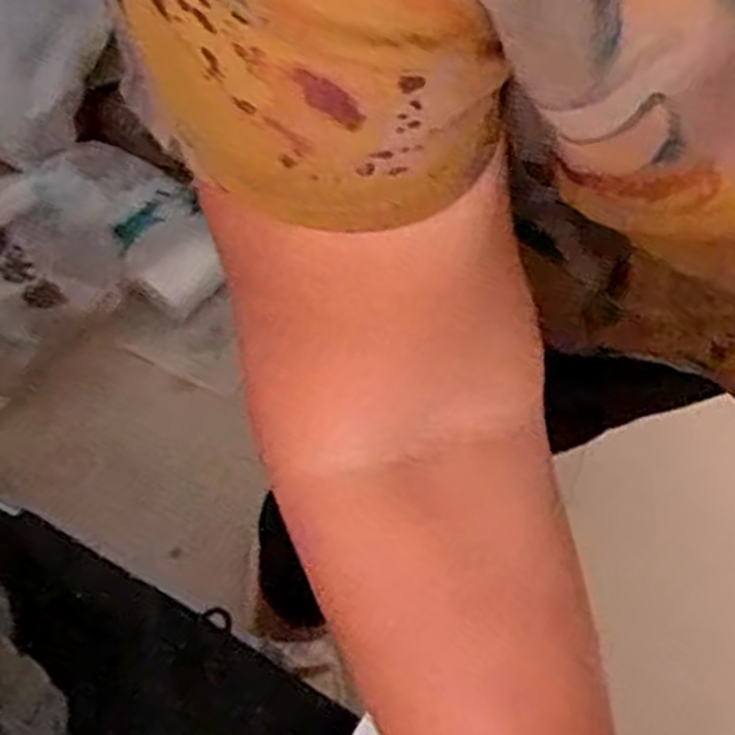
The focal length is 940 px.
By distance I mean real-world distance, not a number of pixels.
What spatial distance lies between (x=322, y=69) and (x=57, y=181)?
101.6cm

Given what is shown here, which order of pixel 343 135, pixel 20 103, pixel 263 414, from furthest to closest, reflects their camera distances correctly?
pixel 20 103 → pixel 263 414 → pixel 343 135

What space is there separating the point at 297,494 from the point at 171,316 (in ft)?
3.18

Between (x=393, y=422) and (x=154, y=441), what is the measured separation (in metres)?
0.96

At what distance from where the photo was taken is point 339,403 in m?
0.26

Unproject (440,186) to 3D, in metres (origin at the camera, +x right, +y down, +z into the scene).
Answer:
(0.016, -0.041, 0.211)

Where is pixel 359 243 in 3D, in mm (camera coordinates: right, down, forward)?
(-2, -29, 217)

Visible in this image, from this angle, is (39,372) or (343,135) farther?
(39,372)

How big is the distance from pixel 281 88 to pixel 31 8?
3.068 feet

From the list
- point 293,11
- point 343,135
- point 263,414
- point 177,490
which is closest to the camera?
point 293,11

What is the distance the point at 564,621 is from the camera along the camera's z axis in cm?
29.4

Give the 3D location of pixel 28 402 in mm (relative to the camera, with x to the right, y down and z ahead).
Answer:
(-417, 44, 1134)

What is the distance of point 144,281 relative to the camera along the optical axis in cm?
119.1

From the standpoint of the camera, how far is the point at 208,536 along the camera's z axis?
1.15 metres

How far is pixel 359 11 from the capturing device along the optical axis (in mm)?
172

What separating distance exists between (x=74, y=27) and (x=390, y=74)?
38.82 inches

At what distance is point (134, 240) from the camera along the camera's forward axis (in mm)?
1154

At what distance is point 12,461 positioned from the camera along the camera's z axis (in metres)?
1.11

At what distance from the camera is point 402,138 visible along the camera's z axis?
196mm

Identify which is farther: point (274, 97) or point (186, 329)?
point (186, 329)

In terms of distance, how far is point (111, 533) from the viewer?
3.683 ft

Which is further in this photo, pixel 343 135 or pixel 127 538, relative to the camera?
pixel 127 538

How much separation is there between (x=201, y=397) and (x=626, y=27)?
1.09 meters
